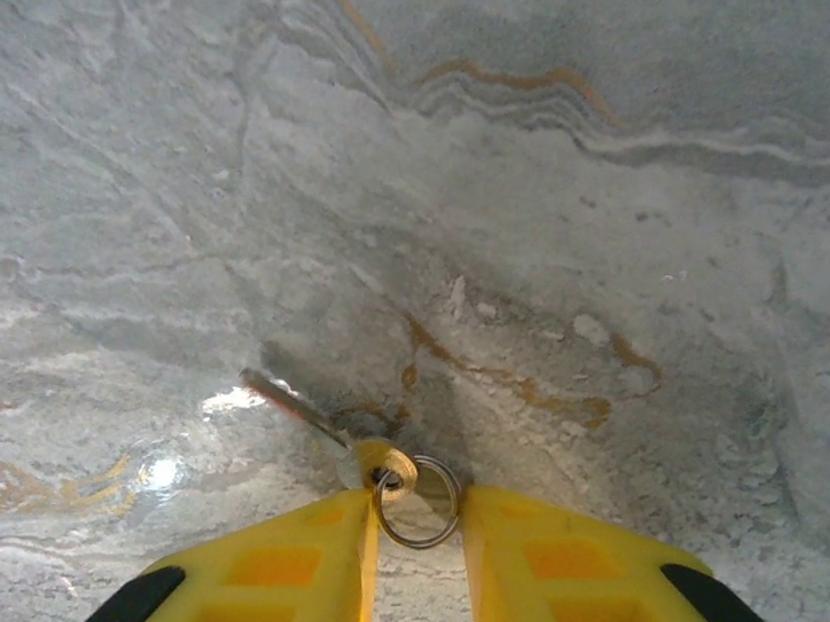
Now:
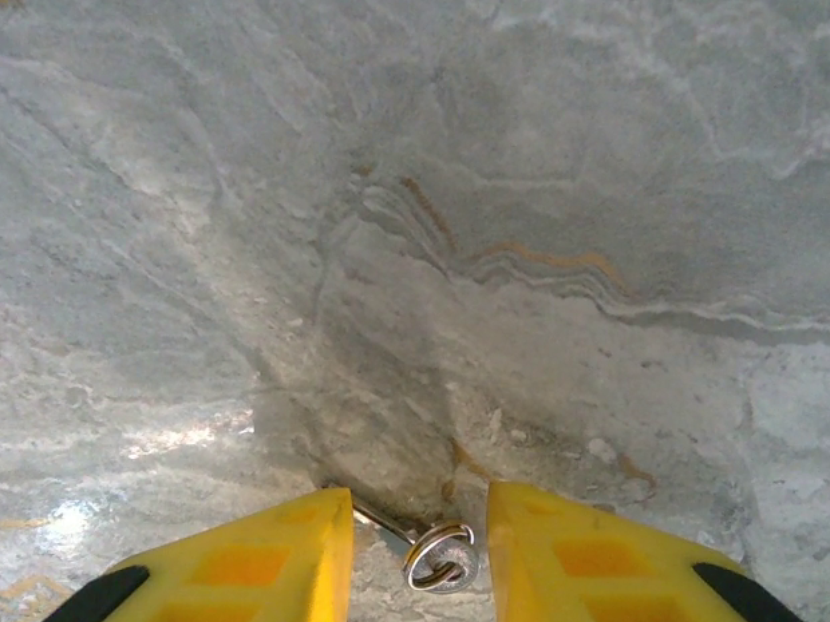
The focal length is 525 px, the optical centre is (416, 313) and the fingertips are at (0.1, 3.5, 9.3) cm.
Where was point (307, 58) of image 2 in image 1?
out of view
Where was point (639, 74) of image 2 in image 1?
out of view
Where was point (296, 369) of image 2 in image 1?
[228, 232]
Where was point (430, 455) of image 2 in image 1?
[385, 335]
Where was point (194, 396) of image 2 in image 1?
[126, 266]
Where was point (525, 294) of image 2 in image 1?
[483, 128]
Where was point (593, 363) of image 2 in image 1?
[574, 216]
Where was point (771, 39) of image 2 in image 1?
out of view
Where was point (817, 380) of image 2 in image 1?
out of view
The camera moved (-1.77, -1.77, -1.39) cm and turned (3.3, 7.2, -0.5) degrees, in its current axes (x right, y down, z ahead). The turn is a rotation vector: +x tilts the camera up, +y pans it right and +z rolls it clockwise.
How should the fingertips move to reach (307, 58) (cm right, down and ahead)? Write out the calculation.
Same point in image 1: out of view, so can't triangulate
Depth ≈ 7.5 cm
Right of the camera = (x − centre x) × depth / focal length = (307 − 416) × 7.5 / 525 = -1.6 cm
Down from the camera = (y − centre y) × depth / focal length = (58 − 313) × 7.5 / 525 = -3.6 cm
From the fingertips = (right, down, depth) − fingertips = (-1.6, -3.6, 7.5) − (0.1, 3.5, 9.3) = (-1.7, -7.1, -1.8) cm
Is that point where the fingertips would close? no
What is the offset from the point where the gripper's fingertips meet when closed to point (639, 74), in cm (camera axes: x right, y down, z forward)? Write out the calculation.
Same point in image 1: out of view, so can't triangulate
Depth ≈ 7.6 cm
Right of the camera = (x − centre x) × depth / focal length = (639 − 416) × 7.6 / 525 = 3.2 cm
Down from the camera = (y − centre y) × depth / focal length = (74 − 313) × 7.6 / 525 = -3.5 cm
From the fingertips = (right, down, depth) − fingertips = (3.2, -3.5, 7.6) − (0.1, 3.5, 9.3) = (3.1, -7.0, -1.7) cm
Is that point where the fingertips would close? no
